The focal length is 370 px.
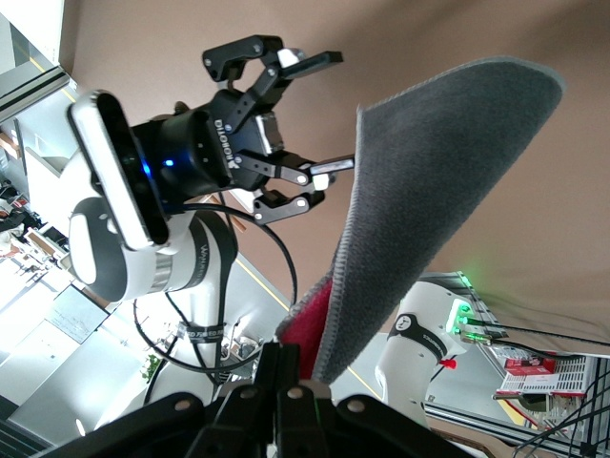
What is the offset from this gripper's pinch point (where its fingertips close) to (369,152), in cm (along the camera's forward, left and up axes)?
(4.2, -4.5, 10.3)

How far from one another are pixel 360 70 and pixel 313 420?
54.0cm

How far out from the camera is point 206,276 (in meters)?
0.451

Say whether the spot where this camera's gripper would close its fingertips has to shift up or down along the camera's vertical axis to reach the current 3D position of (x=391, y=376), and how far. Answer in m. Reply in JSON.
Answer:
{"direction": "down", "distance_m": 0.214}

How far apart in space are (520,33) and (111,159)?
44.1 centimetres

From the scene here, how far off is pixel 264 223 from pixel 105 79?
872 millimetres

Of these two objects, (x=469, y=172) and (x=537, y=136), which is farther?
(x=537, y=136)

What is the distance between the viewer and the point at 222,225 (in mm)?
473

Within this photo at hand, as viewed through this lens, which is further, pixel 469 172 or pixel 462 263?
pixel 462 263

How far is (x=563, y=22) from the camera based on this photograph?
0.383m

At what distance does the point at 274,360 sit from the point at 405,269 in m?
0.076

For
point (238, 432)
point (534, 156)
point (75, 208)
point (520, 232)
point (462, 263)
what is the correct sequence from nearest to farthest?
point (238, 432), point (75, 208), point (534, 156), point (520, 232), point (462, 263)

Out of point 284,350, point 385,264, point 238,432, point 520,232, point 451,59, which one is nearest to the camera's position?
point 238,432

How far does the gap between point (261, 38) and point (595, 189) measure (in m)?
0.476

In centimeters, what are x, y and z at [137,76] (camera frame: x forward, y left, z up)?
(87.5, 40.6, 36.7)

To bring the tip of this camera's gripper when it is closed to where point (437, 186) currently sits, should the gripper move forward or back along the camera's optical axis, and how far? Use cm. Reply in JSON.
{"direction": "forward", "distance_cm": 2.8}

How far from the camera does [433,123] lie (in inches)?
8.19

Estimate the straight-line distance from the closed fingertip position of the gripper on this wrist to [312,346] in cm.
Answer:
1.5

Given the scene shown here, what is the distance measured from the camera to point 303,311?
6.84 inches

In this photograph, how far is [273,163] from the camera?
309 mm

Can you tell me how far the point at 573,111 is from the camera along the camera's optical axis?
1.433 feet

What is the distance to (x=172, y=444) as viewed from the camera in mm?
103

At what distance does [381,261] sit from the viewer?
0.572 feet

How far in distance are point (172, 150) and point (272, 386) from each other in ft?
0.739

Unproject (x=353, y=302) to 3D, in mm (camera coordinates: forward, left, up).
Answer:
(166, -21, -33)

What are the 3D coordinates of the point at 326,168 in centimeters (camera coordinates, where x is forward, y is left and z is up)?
(29.8, -1.5, 5.0)

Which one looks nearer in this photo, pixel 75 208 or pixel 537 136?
pixel 75 208
